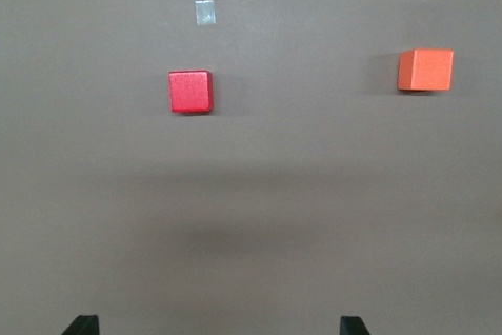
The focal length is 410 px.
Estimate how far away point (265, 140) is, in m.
0.565
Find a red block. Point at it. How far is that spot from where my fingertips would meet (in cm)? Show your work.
Where the fingertips would meet: pixel (221, 325), depth: about 16.4 cm
Red block: pixel (191, 86), depth: about 50.1 cm
Ahead = object depth - fingertip depth = 50.1 - 16.4 = 33.7 cm
Right of the fingertips: about -5.8 cm
Down from the fingertips: about -16.5 cm
Straight-line distance = sqrt(ahead^2 + right^2 + down^2) = sqrt(33.7^2 + (-5.8)^2 + (-16.5)^2) = 38.0 cm
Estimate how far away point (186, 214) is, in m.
0.586
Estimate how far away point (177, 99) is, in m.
0.504
